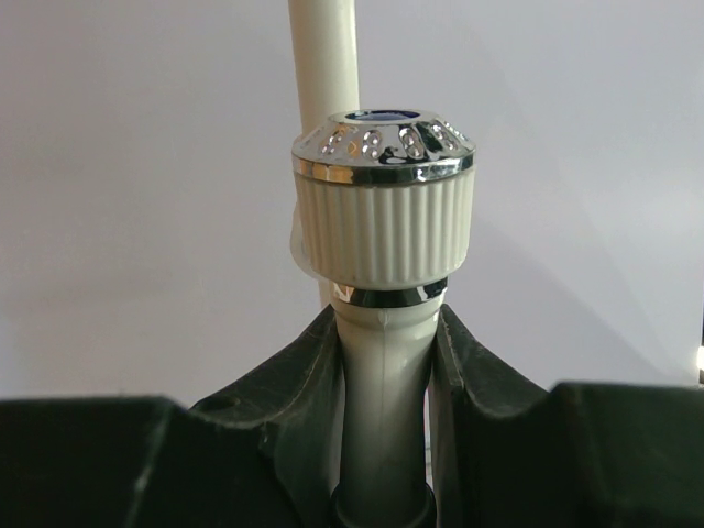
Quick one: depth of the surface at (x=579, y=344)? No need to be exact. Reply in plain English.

Maybe 26 inches.

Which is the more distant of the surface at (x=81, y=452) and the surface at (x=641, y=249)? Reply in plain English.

That would be the surface at (x=641, y=249).

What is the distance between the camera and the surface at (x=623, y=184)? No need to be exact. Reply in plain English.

Roughly 24 inches.

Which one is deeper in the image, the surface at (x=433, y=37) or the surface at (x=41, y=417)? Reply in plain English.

That's the surface at (x=433, y=37).

